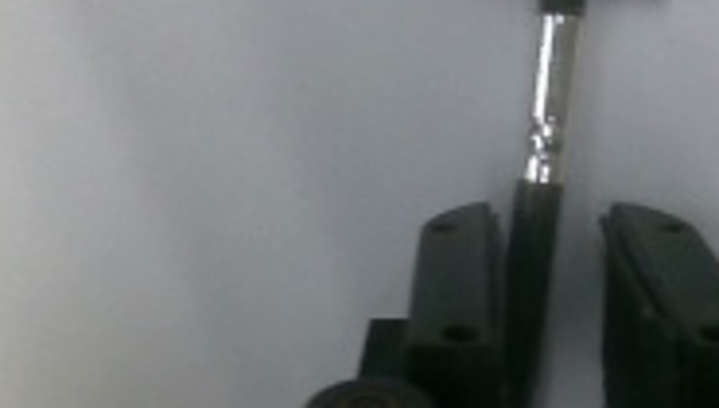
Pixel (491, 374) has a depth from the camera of 0.071 metres.
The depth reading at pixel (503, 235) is 0.098 metres.
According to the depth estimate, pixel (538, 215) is 0.098 metres from the camera.
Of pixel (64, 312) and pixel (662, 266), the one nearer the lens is pixel (662, 266).
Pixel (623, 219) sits 0.094 metres from the camera.
